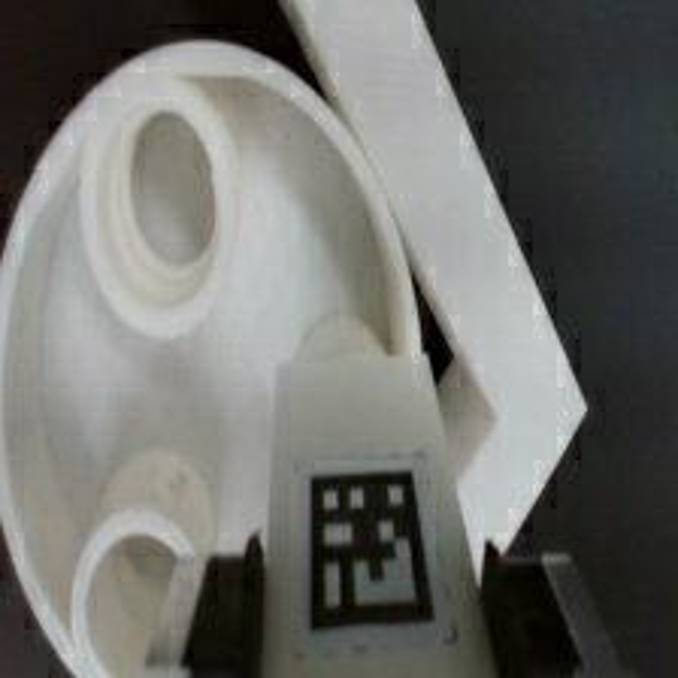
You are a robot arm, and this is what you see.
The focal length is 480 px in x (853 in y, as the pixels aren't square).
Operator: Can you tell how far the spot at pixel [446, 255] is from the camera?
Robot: Along the camera's viewing axis, the spot at pixel [446, 255] is 118 mm out.
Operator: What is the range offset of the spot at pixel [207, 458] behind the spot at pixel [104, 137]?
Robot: The spot at pixel [207, 458] sits deeper in the scene than the spot at pixel [104, 137], by 36 mm.
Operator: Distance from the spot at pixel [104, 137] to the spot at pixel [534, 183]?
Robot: The distance of the spot at pixel [534, 183] from the spot at pixel [104, 137] is about 121 mm.
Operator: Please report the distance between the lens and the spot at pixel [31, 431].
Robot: From the lens, the spot at pixel [31, 431] is about 119 mm away.
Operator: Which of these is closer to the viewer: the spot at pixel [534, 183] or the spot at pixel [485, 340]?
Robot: The nearer to the camera, of the spot at pixel [534, 183] and the spot at pixel [485, 340], is the spot at pixel [485, 340].
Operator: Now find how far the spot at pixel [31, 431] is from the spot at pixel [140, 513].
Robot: The spot at pixel [140, 513] and the spot at pixel [31, 431] are 29 mm apart.
